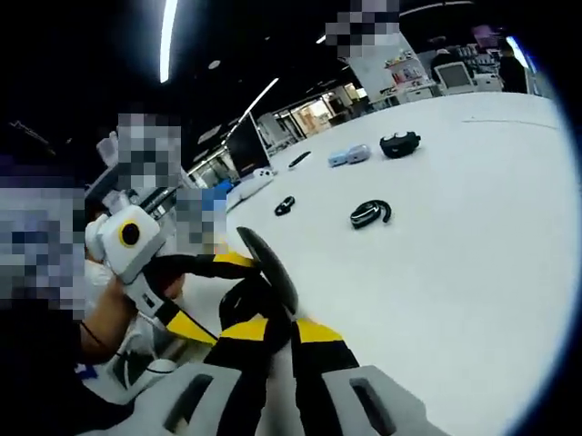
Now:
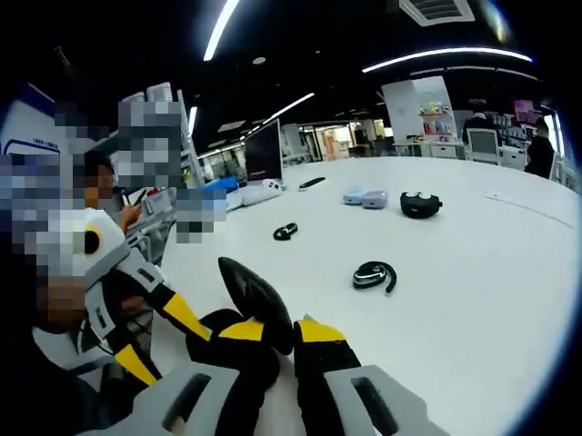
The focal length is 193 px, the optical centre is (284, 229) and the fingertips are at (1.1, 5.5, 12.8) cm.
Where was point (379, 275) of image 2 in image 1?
[374, 210]
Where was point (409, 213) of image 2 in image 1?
[392, 154]
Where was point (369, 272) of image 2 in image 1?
[364, 211]
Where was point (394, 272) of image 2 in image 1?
[387, 205]
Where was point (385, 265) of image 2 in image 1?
[377, 202]
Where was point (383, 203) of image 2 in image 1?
[366, 155]
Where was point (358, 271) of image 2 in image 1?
[354, 212]
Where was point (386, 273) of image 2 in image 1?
[380, 208]
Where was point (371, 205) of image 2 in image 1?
[355, 159]
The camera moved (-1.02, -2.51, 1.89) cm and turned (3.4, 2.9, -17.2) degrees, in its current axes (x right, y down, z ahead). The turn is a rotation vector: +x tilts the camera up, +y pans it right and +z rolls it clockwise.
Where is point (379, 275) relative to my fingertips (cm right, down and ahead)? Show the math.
Same point in image 1: (374, 210)
Lens distortion: too large to triangulate
Estimated depth ≈ 15.9 cm
Right of the camera ≈ 8.8 cm
Down from the camera ≈ 4.3 cm
Offset = (right, down, depth) − fingertips = (8.8, 4.3, 15.9) − (1.1, 5.5, 12.8) = (7.7, -1.2, 3.1) cm
Would closing now pinch that exact spot? no
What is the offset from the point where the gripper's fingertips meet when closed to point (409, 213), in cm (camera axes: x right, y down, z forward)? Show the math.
Same point in image 1: (392, 154)
Lens distortion: large, but it has little effect on this depth
With the camera's turn undone = (392, 154) rotated by (-3.4, -2.9, 17.2) degrees = (393, 201)
Parallax in x = 393 − 409 = -16 px
Pixels from centre = 393 − 284 = 109 px
Depth = (focal length × move right − pixels from centre × move ahead) / parallax = (193 × (-1.02) − 109 × 1.89) / (-16) = (-196.86 − 206.01) / (-16) = -402.87 / (-16) = 25.2 cm
Right of the camera ≈ 19.5 cm
Down from the camera ≈ -2.6 cm
Offset = (right, down, depth) − fingertips = (19.5, -2.6, 25.2) − (1.1, 5.5, 12.8) = (18.4, -8.1, 12.4) cm
Would closing now pinch that exact spot? no
